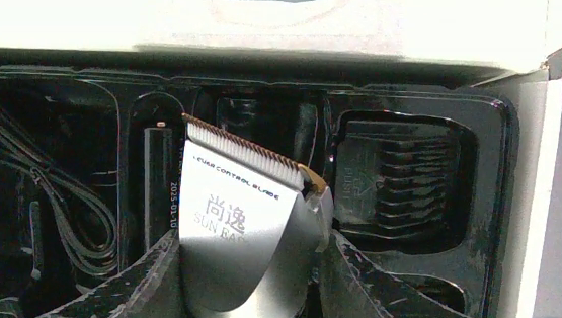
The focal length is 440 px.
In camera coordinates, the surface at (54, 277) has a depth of 19.0cm.
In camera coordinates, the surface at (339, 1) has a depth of 15.3cm.
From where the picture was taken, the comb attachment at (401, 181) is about 16.4cm away.
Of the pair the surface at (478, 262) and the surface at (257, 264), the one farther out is the surface at (478, 262).
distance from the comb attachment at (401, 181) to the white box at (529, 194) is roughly 4.2cm
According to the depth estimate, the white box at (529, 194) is 15.2cm from the camera.
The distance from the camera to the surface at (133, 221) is 17.2cm.
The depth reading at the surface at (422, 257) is 16.4cm.
